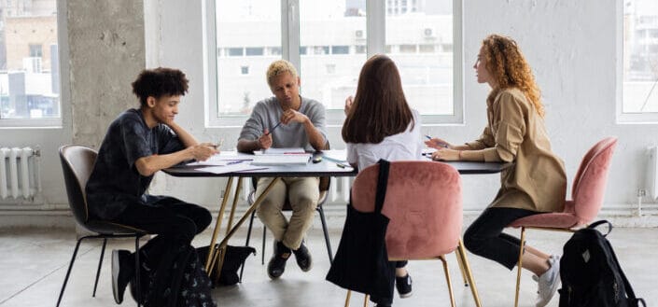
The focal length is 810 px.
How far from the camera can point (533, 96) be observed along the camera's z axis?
3.48 meters

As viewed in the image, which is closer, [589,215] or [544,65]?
[589,215]

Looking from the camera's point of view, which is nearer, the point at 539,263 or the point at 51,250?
the point at 539,263

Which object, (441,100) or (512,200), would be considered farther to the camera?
(441,100)

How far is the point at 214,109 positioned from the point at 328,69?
33.3 inches

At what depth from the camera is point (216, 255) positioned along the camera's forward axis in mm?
3828

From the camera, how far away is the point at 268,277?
421cm

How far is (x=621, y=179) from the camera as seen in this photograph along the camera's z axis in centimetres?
540

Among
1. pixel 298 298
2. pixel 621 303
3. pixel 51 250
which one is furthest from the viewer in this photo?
pixel 51 250

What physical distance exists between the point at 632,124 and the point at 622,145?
15 cm

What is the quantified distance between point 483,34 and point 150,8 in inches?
86.3

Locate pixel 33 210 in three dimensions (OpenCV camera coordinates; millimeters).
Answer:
(-2105, 405, 5758)

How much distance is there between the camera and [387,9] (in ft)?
18.1

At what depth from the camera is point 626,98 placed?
18.1 feet

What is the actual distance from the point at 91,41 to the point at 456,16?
241 centimetres

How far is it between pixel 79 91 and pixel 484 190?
2.75m

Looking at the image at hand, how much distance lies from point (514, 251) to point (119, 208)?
1.69 meters

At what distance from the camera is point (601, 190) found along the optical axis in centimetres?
340

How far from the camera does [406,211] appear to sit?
2.90 meters

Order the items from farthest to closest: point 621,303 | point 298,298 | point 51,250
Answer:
point 51,250
point 298,298
point 621,303

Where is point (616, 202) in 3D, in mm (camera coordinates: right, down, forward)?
(1926, 325, 5422)

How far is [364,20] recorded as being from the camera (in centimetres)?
553

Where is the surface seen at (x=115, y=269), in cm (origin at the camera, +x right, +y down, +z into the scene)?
(-91, 49, 346)
